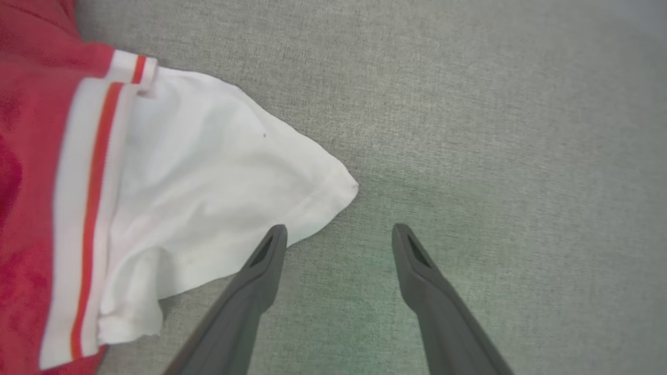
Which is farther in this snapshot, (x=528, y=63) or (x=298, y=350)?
(x=528, y=63)

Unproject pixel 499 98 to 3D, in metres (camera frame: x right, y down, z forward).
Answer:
(0.115, -0.061, 0.173)

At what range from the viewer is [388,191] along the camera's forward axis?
149 mm

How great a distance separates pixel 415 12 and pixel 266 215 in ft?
0.559

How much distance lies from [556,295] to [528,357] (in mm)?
42

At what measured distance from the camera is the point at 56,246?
95 millimetres

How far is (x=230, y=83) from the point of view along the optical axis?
147mm

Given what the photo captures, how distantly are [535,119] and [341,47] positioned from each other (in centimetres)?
14.4

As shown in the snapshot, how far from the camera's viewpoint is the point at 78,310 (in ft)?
0.323

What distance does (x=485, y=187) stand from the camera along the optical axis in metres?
0.159

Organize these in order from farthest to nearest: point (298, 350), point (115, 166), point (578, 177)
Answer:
1. point (578, 177)
2. point (298, 350)
3. point (115, 166)

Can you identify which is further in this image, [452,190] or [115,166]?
[452,190]

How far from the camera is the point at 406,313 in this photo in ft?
0.473

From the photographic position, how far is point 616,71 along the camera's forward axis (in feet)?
0.658

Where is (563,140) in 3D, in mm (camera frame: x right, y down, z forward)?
(165, -33, 177)

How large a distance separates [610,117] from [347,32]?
21.6 centimetres

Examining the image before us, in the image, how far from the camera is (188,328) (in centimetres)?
13.0

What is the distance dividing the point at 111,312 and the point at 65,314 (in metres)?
0.017

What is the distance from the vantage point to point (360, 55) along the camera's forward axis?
161 millimetres

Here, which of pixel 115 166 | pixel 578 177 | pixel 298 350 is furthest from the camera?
pixel 578 177

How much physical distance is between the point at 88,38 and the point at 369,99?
170 millimetres

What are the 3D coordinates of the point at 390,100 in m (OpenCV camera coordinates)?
(0.036, -0.054, 0.158)
